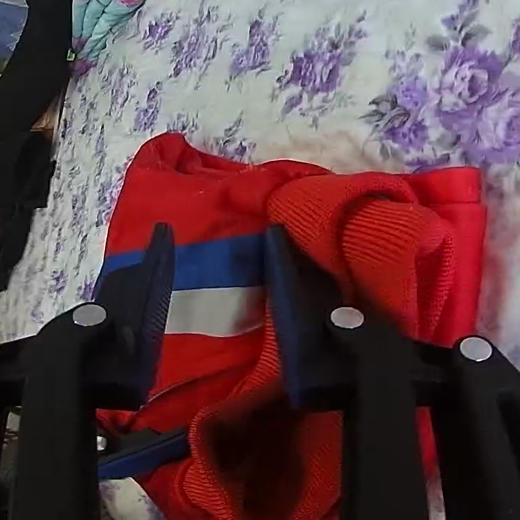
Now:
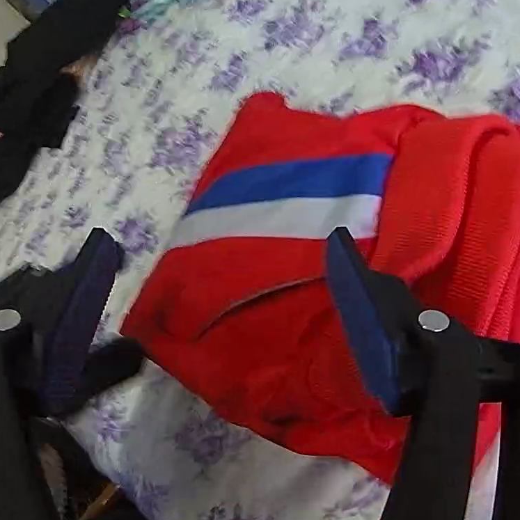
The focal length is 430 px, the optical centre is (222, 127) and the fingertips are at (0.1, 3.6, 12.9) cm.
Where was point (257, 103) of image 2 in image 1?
[137, 164]
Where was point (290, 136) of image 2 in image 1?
[167, 203]
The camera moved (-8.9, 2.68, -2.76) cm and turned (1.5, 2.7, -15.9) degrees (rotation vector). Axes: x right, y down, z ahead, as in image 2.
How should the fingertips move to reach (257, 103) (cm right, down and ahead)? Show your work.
Match in image 1: (137, 164)
Lens distortion: small
Corrected for the turn = (137, 164) rotated by (-1.5, -2.7, 15.9) degrees = (107, 148)
Parallax in x = 107 − 257 = -150 px
Pixels from centre = 107 − 222 = -115 px
Depth = (focal length × move right − pixels from centre × move ahead) / parallax = (430 × (-8.9) − (-115) × (-2.76)) / (-150) = (-3827 − 317.4) / (-150) = -4144.4 / (-150) = 27.6 cm
Right of the camera = (x − centre x) × depth / focal length = (257 − 222) × 27.6 / 430 = 2.2 cm
Down from the camera = (y − centre y) × depth / focal length = (103 − 127) × 27.6 / 430 = -1.5 cm
From the fingertips = (right, down, depth) − fingertips = (2.2, -1.5, 27.6) − (0.1, 3.6, 12.9) = (2.1, -5.1, 14.7) cm
If I closed now, would that point be between the fingertips? no
